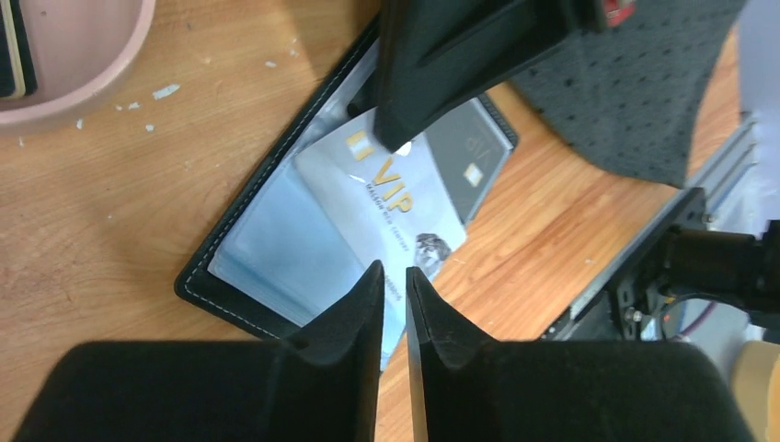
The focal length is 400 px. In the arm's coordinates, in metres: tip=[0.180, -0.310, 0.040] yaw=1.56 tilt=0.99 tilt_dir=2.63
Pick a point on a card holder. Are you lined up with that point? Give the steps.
Card holder: at (204, 290)
Where the gripper would land if lowered vertically: (360, 265)
Offset right in the picture ~ -0.060 m
Offset up in the picture ~ -0.006 m
Picture right, in the arm's axes = (cos(yaw), sin(yaw)) = (cos(1.56), sin(1.56)) = (0.011, 1.000)
Picture up, in the arm's axes = (-sin(yaw), cos(yaw)) = (-1.000, 0.011)
Move = offset right * picture right + offset up * picture up = -0.060 * (0.011, 1.000) + (-0.006) * (-1.000, 0.011) = (0.005, -0.060) m
Target = tip + move = (0.180, -0.310) + (0.005, -0.060) = (0.185, -0.370) m
Distance to move = sqrt(0.005**2 + (-0.060)**2) = 0.060 m
Lined up (within 0.02 m)? 0.060 >= 0.02, so no
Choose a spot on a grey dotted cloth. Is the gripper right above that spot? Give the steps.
Grey dotted cloth: at (615, 89)
Where the gripper would land if lowered vertically: (360, 265)
Offset right in the picture ~ 0.205 m
Offset up in the picture ~ 0.110 m
Picture right, in the arm's axes = (cos(yaw), sin(yaw)) = (cos(1.56), sin(1.56)) = (0.011, 1.000)
Picture up, in the arm's axes = (-sin(yaw), cos(yaw)) = (-1.000, 0.011)
Move = offset right * picture right + offset up * picture up = 0.205 * (0.011, 1.000) + 0.110 * (-1.000, 0.011) = (-0.108, 0.206) m
Target = tip + move = (0.180, -0.310) + (-0.108, 0.206) = (0.072, -0.104) m
Distance to move = sqrt((-0.108)**2 + 0.206**2) = 0.233 m
Lined up (within 0.02 m)? 0.233 >= 0.02, so no
